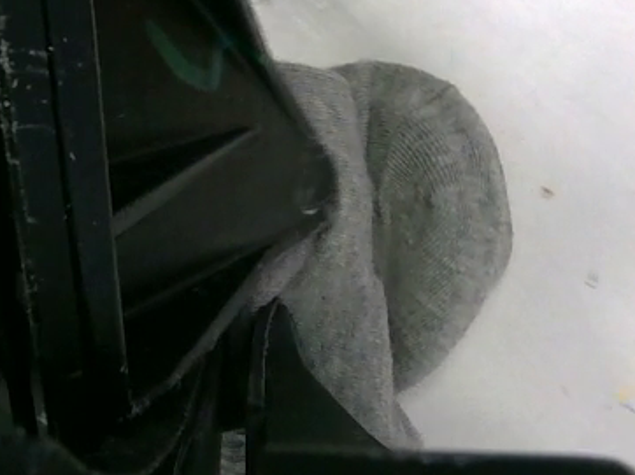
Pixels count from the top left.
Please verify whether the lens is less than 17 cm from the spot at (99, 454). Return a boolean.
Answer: true
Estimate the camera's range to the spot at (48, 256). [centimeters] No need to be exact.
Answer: roughly 6 cm
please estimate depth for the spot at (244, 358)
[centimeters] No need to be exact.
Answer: roughly 11 cm
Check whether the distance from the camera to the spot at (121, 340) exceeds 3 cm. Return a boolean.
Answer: true
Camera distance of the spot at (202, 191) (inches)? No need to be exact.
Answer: roughly 4 in
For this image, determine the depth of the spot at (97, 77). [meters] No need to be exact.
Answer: roughly 0.06 m
